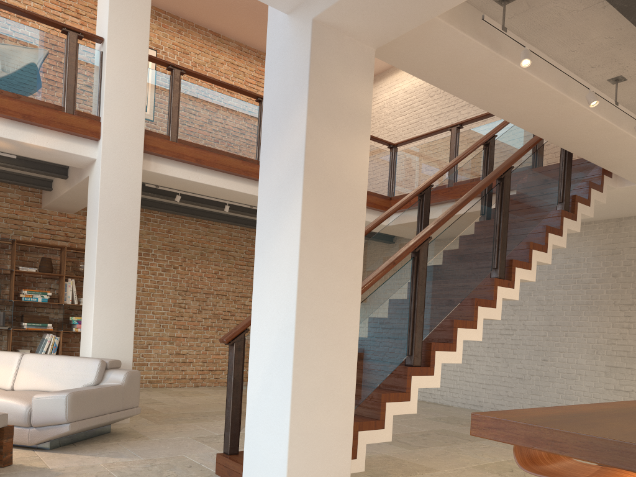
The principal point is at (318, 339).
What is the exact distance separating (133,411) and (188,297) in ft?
14.8

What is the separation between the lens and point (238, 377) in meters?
4.15

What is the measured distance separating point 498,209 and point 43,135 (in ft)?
14.9

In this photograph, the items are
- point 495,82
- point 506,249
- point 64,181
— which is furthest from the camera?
point 64,181

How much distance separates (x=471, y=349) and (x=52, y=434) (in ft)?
21.4

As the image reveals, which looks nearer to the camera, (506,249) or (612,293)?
(506,249)

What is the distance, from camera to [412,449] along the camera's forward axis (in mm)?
5467

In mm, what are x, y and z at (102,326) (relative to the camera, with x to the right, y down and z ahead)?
(-2318, -140, 5815)

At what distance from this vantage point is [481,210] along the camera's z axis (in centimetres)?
450

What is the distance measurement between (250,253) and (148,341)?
2.59 metres

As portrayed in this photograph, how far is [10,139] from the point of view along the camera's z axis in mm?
5351

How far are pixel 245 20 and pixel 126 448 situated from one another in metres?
7.85

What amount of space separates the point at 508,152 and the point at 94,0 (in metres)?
6.86

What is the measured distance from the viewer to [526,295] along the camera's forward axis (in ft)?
26.8

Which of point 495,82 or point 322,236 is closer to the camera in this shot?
point 322,236

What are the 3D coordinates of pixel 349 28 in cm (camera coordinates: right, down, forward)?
(16, -163, 284)

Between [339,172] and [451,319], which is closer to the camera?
[339,172]

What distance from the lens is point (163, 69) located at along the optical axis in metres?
9.16

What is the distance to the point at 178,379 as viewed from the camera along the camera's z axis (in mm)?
9584

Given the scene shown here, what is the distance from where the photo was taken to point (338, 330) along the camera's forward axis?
117 inches

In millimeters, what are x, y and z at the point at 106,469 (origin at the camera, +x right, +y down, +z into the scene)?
(-1620, 994, 4147)

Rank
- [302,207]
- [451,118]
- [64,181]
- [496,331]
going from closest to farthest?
[302,207], [64,181], [496,331], [451,118]

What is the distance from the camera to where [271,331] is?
2968 mm
